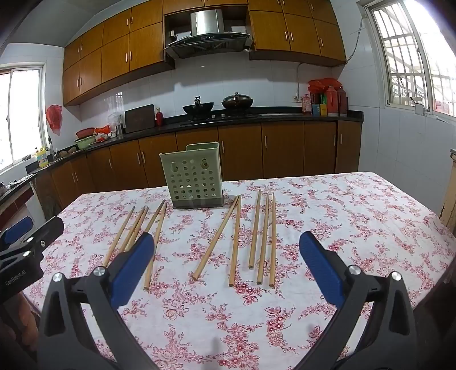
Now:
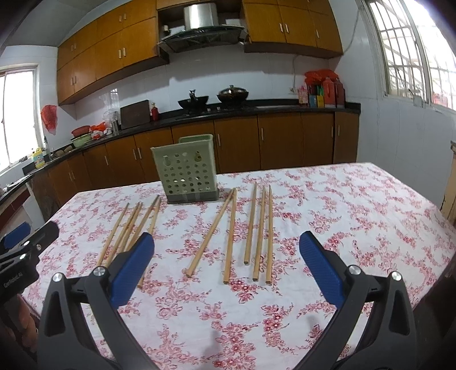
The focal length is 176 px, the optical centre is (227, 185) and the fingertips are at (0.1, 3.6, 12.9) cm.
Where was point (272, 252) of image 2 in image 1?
[276, 257]
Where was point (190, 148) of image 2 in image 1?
[198, 156]
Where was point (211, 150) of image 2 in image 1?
[218, 158]
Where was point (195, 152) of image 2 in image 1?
[202, 159]
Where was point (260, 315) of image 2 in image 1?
[264, 316]
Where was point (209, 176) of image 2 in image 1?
[215, 183]
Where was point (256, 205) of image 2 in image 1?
[260, 213]
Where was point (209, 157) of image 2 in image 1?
[216, 165]
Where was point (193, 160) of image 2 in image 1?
[200, 167]
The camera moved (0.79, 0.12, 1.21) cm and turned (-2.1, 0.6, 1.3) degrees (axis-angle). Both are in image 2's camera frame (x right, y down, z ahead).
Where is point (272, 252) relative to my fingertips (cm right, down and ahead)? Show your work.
Match in image 1: (276, 257)
Lens distortion: small
Without the rotation = (276, 257) rotated by (2.1, -0.6, -1.3) degrees = (275, 248)
Disparity in y = 248 − 252 = -4 px, too small to triangulate
Estimated depth ≈ 24.3 cm
Right of the camera ≈ 6.8 cm
Down from the camera ≈ 10.0 cm
From the fingertips = (right, down, depth) − fingertips = (6.8, 10.0, 24.3) − (0.1, 3.6, 12.9) = (6.7, 6.4, 11.4) cm
Between the fingers? no
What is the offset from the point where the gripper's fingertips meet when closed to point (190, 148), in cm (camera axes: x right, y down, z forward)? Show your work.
Match in image 1: (198, 156)
Lens distortion: small
Without the rotation = (198, 156) rotated by (2.1, -0.6, -1.3) degrees = (195, 150)
Disparity in x = 195 − 190 = 5 px, too small to triangulate
Estimated depth ≈ 34.3 cm
Right of the camera ≈ -7.4 cm
Down from the camera ≈ -7.4 cm
From the fingertips = (right, down, depth) − fingertips = (-7.4, -7.4, 34.3) − (0.1, 3.6, 12.9) = (-7.5, -11.0, 21.4) cm
Between the fingers? no
